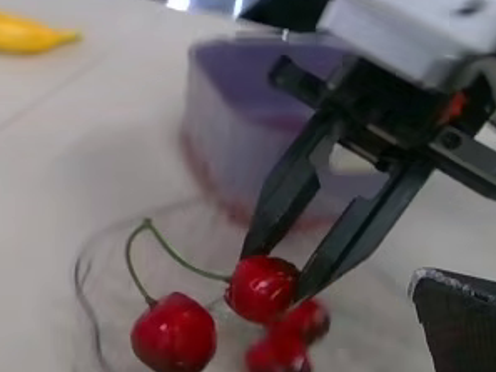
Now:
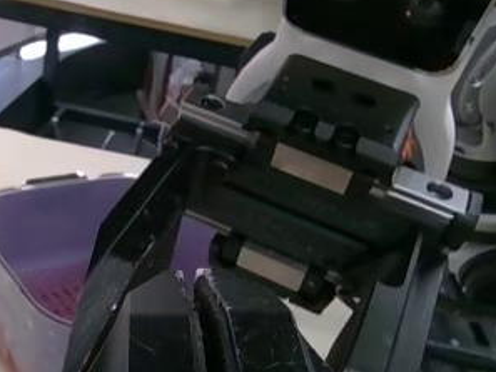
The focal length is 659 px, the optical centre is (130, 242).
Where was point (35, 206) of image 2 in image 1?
[242, 58]
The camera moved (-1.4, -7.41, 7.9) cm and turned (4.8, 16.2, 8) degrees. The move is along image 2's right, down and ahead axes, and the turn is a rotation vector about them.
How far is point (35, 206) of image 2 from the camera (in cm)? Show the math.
Match in image 1: (242, 58)
Lens distortion: small
Corrected for the turn = (242, 58) rotated by (-4.8, -16.2, -8) degrees = (32, 116)
Shift in y = 116 − 206 = -90 px
Pixels from centre = 116 − 242 = -126 px
Depth = (focal length × move down − pixels from centre × move ahead) / shift = (659 × (-7.41) − (-126) × 7.9) / (-90) = (-4883.19 − (-995.4)) / (-90) = -3887.79 / (-90) = 43.2 cm
